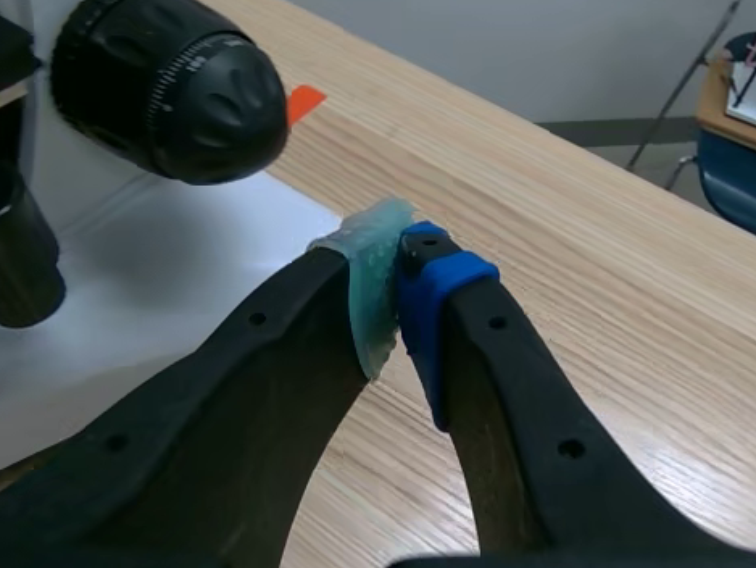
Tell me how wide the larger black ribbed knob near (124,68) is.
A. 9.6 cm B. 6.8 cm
B. 6.8 cm
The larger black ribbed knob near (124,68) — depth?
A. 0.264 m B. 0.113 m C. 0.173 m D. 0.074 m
C. 0.173 m
